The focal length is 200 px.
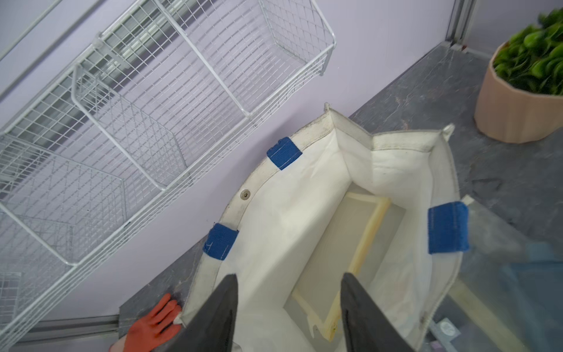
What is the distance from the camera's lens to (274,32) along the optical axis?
0.966 ft

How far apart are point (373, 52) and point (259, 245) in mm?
437

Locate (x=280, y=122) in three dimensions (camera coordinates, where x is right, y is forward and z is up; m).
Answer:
(-0.004, 0.425, 0.103)

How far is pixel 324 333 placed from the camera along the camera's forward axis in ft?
1.08

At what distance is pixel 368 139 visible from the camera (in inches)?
8.45

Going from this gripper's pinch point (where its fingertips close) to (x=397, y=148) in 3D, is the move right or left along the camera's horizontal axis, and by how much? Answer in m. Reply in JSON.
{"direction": "right", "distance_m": 0.124}

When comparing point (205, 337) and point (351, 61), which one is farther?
point (351, 61)

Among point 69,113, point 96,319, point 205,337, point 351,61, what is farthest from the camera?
point 96,319

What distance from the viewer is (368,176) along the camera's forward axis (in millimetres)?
299

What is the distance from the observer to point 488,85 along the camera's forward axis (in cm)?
30.7

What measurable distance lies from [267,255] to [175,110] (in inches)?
10.58

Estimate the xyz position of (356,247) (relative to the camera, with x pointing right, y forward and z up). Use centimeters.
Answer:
(13.6, 36.5, -12.8)

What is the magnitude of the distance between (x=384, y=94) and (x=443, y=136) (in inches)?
14.60

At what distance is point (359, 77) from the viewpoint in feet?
1.49

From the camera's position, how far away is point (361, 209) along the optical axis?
388 millimetres

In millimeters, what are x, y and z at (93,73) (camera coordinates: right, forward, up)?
(-213, 221, 105)

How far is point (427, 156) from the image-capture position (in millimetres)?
204

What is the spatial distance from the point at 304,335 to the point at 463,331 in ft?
0.76

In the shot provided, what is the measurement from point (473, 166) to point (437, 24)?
33.2 centimetres

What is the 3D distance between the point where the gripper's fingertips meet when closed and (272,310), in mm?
306

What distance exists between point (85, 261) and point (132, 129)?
0.18 metres

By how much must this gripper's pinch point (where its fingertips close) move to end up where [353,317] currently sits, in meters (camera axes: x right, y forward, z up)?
(0.028, -0.018, -0.003)

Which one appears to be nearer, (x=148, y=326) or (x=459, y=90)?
(x=459, y=90)

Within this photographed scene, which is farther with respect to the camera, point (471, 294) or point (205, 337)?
point (471, 294)

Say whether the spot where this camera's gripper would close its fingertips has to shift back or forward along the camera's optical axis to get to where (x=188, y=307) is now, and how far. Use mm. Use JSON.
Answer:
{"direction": "forward", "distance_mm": 122}

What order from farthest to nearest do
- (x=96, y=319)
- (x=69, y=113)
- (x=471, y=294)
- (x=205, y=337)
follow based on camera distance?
(x=96, y=319) → (x=471, y=294) → (x=69, y=113) → (x=205, y=337)

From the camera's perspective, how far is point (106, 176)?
320 millimetres
